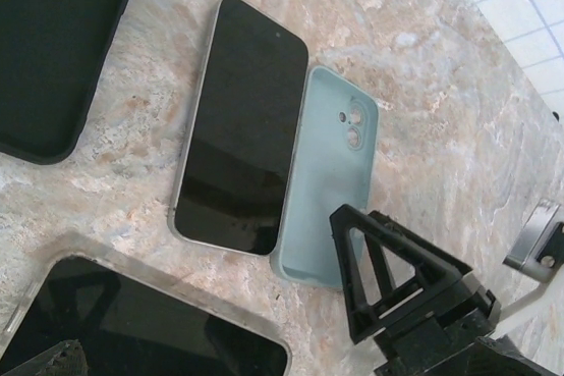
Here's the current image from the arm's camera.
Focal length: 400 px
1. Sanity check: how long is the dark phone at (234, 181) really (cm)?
~14.4 cm
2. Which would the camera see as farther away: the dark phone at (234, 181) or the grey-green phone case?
The grey-green phone case
